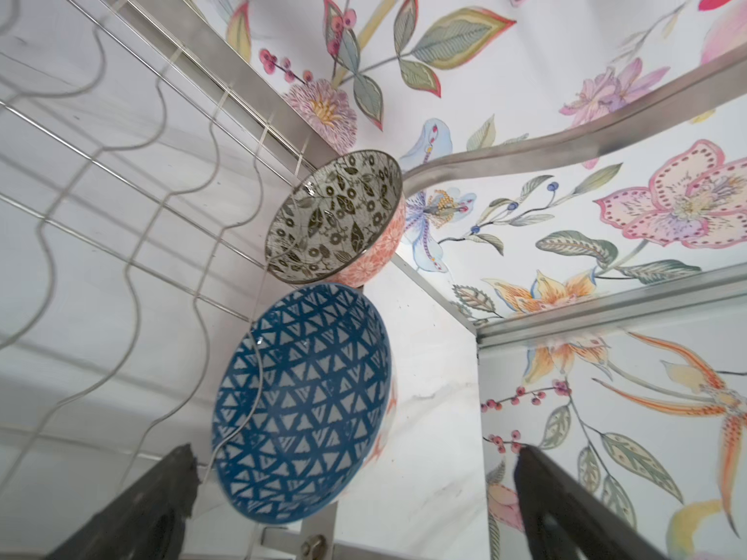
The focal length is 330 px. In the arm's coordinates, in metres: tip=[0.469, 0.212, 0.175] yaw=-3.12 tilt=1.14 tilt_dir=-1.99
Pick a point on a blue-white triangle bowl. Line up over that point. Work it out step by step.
Blue-white triangle bowl: pixel (302, 401)
Where the gripper would land: (166, 467)
Gap right in the image ≈ 0.057 m
Gap up in the image ≈ 0.035 m
Image right, in the arm's axes = (cos(yaw), sin(yaw)) = (cos(-3.12), sin(-3.12)) = (-1.000, -0.022)
Image up, in the arm's axes = (-sin(yaw), cos(yaw)) = (0.022, -1.000)
Move = gap right × image right + gap up × image up = 0.057 × (-1.000, -0.022) + 0.035 × (0.022, -1.000) = (-0.056, -0.036) m
Goal = tip + move = (0.469, 0.212) + (-0.056, -0.036) = (0.413, 0.176) m
Length of the move = √((-0.056)² + (-0.036)²) = 0.067 m
Lined up to begin with (within 0.02 m)? 0.067 ≥ 0.02, so no
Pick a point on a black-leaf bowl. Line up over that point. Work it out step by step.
Black-leaf bowl: pixel (335, 213)
Where the gripper would land: (166, 467)
Gap right in the image ≈ 0.076 m
Gap up in the image ≈ 0.186 m
Image right, in the arm's axes = (cos(yaw), sin(yaw)) = (cos(-3.12), sin(-3.12)) = (-1.000, -0.022)
Image up, in the arm's axes = (-sin(yaw), cos(yaw)) = (0.022, -1.000)
Move = gap right × image right + gap up × image up = 0.076 × (-1.000, -0.022) + 0.186 × (0.022, -1.000) = (-0.072, -0.188) m
Goal = tip + move = (0.469, 0.212) + (-0.072, -0.188) = (0.397, 0.024) m
Length of the move = √((-0.072)² + (-0.188)²) = 0.201 m
Lined up to begin with (within 0.02 m)? 0.201 ≥ 0.02, so no
